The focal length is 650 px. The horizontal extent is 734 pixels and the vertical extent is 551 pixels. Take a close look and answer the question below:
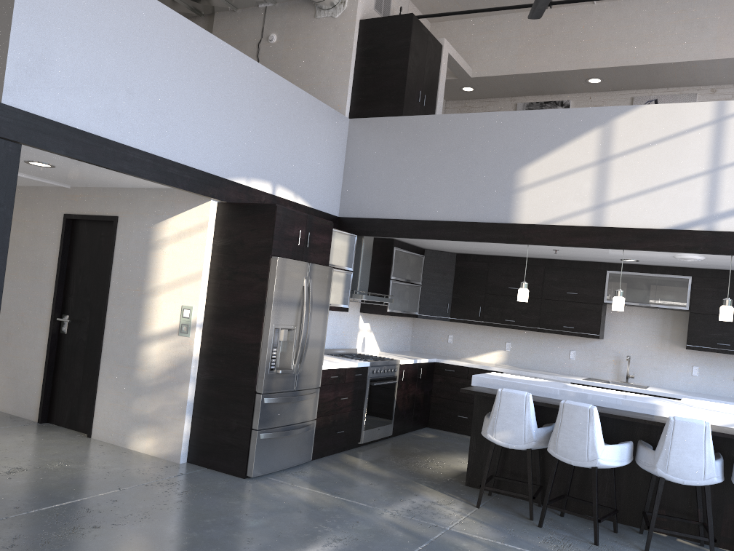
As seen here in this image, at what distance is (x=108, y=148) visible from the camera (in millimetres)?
4402

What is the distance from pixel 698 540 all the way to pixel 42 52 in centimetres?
558

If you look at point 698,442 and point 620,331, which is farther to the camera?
point 620,331

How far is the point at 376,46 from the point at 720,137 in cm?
361

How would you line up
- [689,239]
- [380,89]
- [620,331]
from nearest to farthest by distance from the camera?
[689,239] → [380,89] → [620,331]

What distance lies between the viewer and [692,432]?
433 cm

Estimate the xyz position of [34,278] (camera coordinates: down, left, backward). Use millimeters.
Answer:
(29, 3290, -6377)

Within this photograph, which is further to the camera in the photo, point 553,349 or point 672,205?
point 553,349

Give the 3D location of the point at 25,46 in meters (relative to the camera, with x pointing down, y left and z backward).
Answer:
(-1.37, 2.04, -3.87)

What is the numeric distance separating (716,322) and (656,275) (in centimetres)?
79

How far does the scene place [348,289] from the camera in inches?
266

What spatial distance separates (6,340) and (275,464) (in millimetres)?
3277

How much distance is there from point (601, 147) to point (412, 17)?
8.34 ft

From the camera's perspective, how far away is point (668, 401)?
5.22 meters

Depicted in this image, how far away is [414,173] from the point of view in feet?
22.1

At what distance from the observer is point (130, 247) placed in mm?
5775

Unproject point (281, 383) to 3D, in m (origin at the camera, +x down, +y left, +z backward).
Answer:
(0.89, 0.70, -5.26)

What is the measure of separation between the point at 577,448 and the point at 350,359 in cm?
269

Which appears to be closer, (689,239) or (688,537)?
(688,537)

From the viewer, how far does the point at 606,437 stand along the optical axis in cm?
508

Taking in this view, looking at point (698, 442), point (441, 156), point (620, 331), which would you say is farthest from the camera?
point (620, 331)

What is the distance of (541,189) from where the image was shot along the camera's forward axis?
20.0ft

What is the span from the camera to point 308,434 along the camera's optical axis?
568 centimetres
